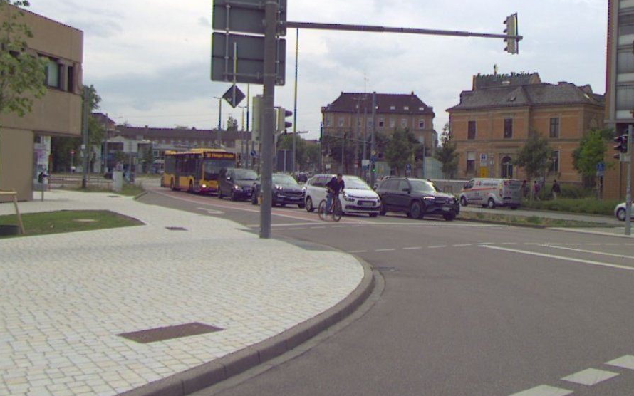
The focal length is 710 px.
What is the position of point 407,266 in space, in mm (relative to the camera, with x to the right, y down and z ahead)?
(1559, 1122, 12244)

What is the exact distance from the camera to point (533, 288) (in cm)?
986

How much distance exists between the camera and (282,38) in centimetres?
1763

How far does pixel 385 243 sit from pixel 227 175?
26.4m

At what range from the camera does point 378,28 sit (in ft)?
60.5

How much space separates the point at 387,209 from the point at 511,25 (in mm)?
11590

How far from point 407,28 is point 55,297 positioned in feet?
43.2

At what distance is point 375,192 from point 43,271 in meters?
19.0

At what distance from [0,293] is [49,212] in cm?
1541

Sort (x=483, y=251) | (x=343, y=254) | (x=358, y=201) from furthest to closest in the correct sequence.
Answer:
(x=358, y=201) → (x=483, y=251) → (x=343, y=254)

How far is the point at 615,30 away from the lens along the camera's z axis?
234ft

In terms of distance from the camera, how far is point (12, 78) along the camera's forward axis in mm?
16164

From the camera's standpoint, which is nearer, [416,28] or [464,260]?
[464,260]

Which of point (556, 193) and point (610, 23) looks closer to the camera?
point (556, 193)

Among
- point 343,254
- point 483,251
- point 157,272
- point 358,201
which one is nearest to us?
point 157,272

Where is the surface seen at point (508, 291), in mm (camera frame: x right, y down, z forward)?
(2556, 1199, 9500)

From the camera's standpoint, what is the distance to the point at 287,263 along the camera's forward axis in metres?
11.6

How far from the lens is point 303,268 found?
430 inches

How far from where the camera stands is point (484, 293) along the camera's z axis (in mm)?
9286

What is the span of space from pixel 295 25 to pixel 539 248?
7723 mm

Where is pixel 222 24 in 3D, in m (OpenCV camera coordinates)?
(-2.29, -4.07, 17.06)

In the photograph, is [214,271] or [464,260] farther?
[464,260]

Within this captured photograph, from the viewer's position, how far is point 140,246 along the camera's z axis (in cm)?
1369
